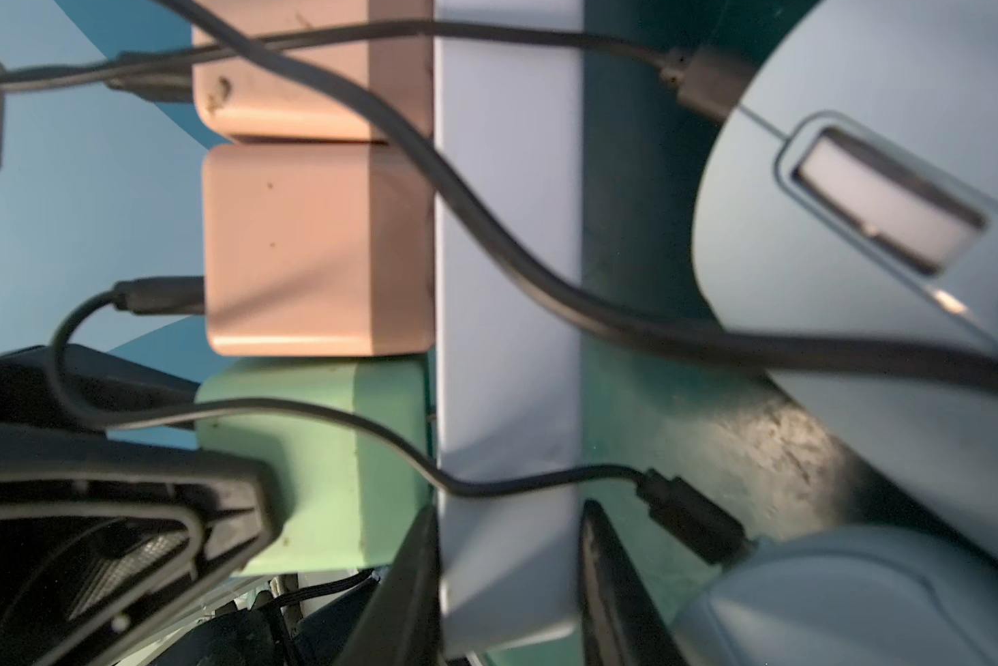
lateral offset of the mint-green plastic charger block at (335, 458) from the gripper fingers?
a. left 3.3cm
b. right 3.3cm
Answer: a. left 3.3cm
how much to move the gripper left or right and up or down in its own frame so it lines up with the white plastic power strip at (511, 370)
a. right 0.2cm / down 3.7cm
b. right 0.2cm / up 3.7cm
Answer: b. right 0.2cm / up 3.7cm
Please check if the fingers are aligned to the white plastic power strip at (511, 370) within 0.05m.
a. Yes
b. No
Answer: a. Yes
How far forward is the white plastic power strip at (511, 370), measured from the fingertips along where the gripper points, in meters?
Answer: 0.006m
